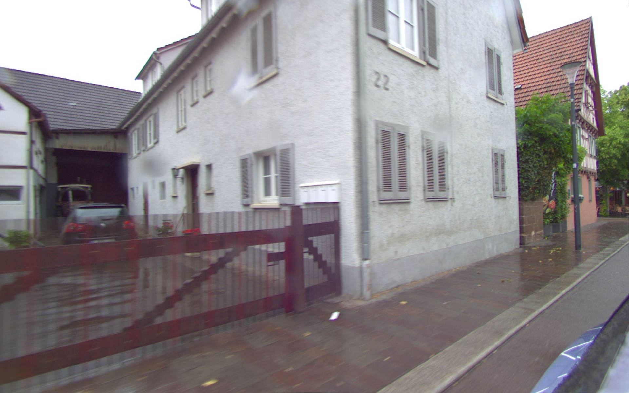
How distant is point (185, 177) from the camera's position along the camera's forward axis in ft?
34.7

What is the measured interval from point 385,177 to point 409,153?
0.80 meters

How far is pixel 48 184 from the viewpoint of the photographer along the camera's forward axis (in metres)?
18.4

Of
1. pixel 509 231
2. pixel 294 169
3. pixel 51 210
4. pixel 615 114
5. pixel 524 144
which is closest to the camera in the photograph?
pixel 294 169

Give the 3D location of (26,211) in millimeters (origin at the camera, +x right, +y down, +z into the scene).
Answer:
(-10218, 650, 11708)

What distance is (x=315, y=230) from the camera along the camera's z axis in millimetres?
4577

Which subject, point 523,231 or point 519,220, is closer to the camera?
point 519,220

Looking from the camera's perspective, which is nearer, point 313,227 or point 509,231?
point 313,227

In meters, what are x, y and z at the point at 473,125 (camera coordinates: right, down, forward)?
(3.73, -1.47, 7.43)

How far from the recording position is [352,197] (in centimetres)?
479

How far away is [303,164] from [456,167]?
11.0ft

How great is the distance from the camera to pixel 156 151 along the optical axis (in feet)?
43.4

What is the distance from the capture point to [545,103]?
10.0 meters

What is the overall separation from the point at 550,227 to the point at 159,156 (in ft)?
49.4

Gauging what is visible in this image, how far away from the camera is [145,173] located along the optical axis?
48.1ft

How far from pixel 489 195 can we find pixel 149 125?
1367 cm

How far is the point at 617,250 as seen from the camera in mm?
8542

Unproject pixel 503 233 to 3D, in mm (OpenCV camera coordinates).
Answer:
(4932, 995, 8323)

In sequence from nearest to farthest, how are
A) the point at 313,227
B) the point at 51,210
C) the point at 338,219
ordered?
the point at 313,227 → the point at 338,219 → the point at 51,210

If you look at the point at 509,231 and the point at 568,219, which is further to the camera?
the point at 568,219

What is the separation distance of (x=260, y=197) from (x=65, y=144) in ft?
47.3

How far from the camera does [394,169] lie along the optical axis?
5354 mm

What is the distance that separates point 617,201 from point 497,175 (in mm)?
36011
